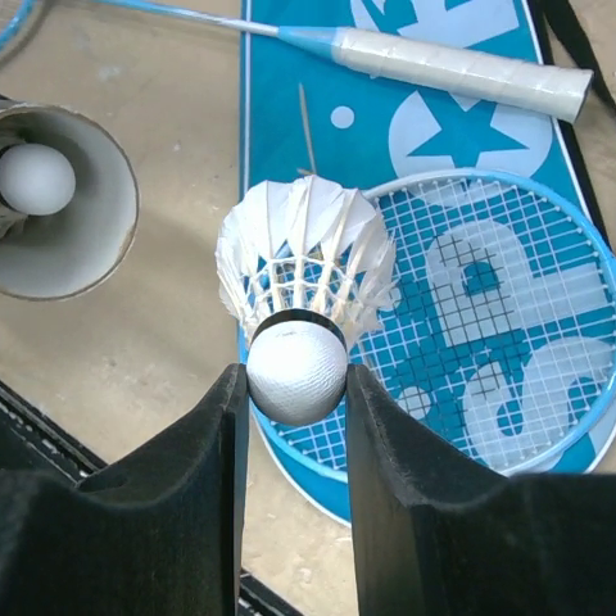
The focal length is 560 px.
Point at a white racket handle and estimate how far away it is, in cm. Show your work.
Location: (522, 84)
Edges: (331, 52), (585, 97)
Apparent size = sqrt((585 - 331)^2 + (97 - 52)^2) = 258 px
True size ≈ 16.2 cm
Distance from the camera = focal length * true size / apparent size = 560 * 16.2 / 258 = 35.2 cm
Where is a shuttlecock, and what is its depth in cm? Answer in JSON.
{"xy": [307, 249], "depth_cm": 16.9}
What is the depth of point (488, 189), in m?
0.36
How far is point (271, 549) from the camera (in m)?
0.38
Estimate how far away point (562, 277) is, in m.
0.34
